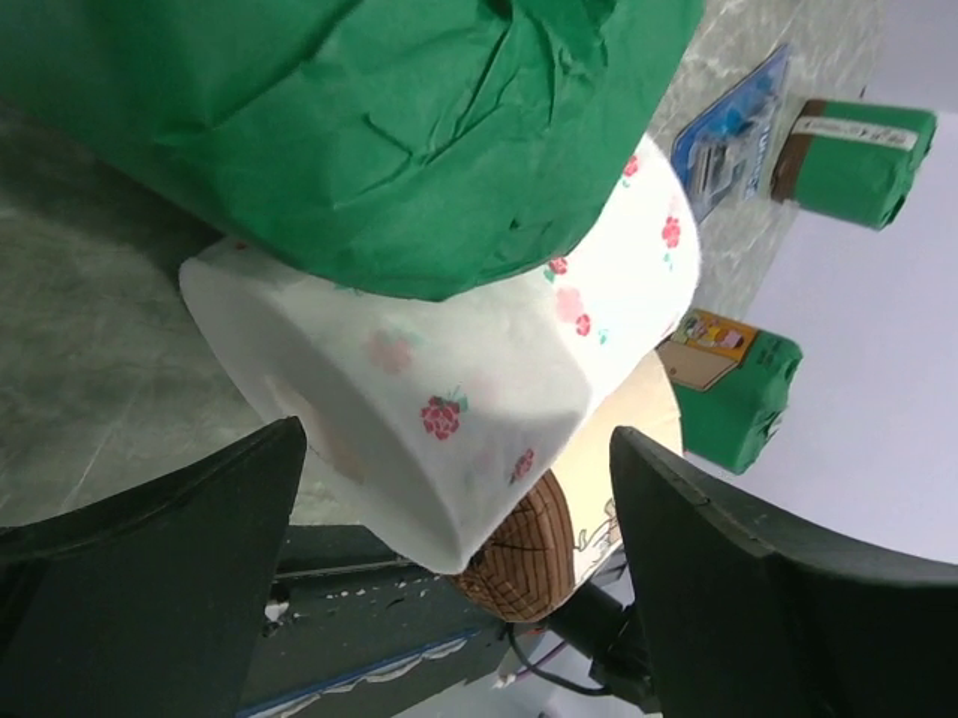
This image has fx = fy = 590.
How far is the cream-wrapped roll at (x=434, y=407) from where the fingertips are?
1.2 inches
